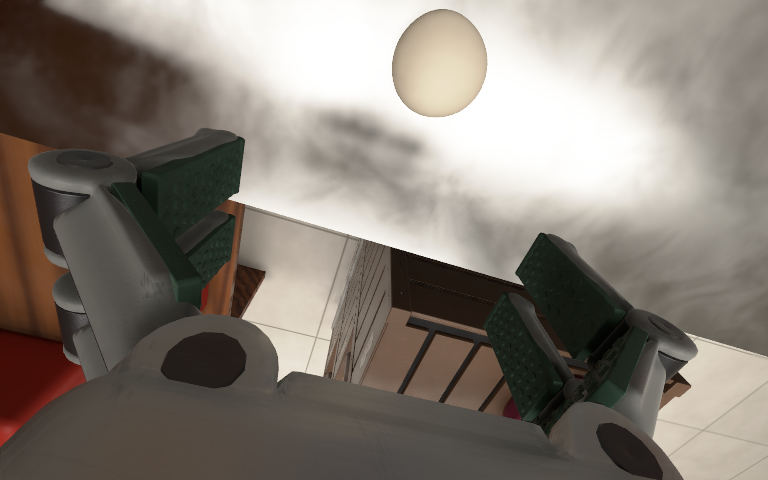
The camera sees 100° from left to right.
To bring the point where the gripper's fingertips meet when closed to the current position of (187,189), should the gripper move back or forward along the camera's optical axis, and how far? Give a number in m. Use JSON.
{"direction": "back", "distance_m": 0.048}

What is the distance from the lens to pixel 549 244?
0.118 m

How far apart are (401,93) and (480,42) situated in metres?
0.052

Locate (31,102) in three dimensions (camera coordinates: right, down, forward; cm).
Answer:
(-24.8, -9.7, 22.9)

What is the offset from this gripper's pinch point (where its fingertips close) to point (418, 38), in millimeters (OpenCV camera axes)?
(20, -114, 51)

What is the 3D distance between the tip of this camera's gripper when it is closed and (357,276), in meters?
0.910

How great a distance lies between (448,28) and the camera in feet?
0.583

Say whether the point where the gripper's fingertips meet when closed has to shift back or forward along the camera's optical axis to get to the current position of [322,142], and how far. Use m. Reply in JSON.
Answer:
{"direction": "forward", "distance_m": 0.111}

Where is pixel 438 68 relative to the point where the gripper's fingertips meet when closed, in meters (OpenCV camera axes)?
(0.031, -0.096, 0.049)

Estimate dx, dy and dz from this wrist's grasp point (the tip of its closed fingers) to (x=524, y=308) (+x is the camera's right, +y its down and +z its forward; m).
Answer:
(0.057, 0.025, 0.001)

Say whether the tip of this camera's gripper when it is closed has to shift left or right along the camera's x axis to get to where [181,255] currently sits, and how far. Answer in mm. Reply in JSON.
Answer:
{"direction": "left", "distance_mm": 31}

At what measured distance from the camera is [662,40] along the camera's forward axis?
0.209 m

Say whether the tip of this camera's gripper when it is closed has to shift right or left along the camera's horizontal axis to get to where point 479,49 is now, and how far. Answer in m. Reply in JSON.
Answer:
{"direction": "right", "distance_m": 0.055}

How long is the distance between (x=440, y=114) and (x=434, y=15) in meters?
0.052

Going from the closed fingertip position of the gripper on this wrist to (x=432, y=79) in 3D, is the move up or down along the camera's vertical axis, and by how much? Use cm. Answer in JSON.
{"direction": "up", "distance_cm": 9.2}

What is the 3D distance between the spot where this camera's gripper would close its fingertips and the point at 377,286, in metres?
0.497

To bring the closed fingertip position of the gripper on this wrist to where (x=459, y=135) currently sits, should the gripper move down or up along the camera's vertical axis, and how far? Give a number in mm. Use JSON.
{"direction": "up", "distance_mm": 79}

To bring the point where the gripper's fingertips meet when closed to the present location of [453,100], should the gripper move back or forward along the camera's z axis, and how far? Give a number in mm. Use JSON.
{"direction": "forward", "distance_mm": 62}

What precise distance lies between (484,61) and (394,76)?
53 millimetres

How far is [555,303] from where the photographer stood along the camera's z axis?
108mm
